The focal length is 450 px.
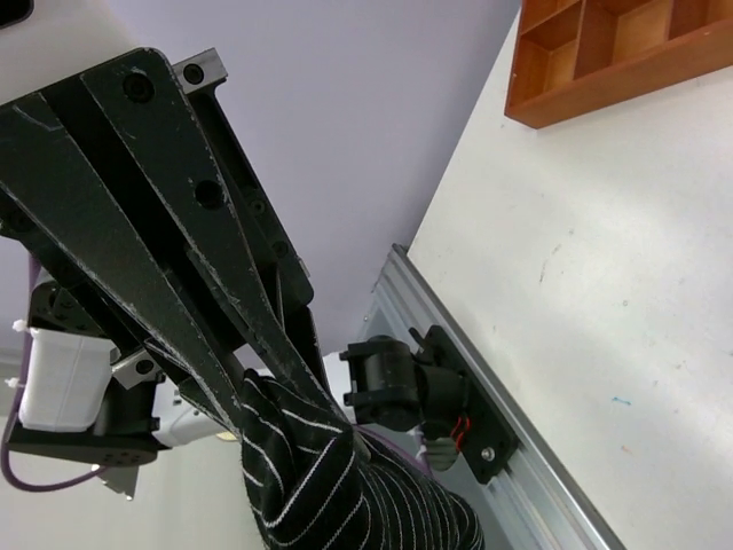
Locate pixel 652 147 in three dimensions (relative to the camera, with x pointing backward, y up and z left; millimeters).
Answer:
(-254, 77, -157)

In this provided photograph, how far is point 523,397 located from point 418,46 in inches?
11.72

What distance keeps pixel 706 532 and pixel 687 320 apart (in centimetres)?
10.1

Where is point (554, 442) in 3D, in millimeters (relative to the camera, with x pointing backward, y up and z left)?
(-293, -105, -118)

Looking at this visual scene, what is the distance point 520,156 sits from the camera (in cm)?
34.4

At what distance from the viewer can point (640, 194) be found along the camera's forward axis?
0.843 feet

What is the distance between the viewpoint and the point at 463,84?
415 millimetres

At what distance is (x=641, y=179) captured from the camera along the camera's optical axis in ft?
0.844

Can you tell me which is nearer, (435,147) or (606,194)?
(606,194)

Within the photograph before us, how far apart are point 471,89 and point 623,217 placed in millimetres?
218

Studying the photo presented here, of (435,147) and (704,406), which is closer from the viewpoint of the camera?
(704,406)

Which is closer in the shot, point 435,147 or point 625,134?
point 625,134

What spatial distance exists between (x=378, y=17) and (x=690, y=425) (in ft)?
1.149

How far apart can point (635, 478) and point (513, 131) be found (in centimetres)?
25.3

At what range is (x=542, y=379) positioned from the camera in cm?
30.7

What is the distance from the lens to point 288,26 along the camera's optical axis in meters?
0.347

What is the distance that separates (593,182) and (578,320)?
0.088 m

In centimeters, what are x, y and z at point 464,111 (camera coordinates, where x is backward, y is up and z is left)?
(-43.3, 16.4, -8.6)

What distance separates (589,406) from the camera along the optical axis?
27.5 centimetres

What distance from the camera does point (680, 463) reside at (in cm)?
22.7

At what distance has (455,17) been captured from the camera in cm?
37.2
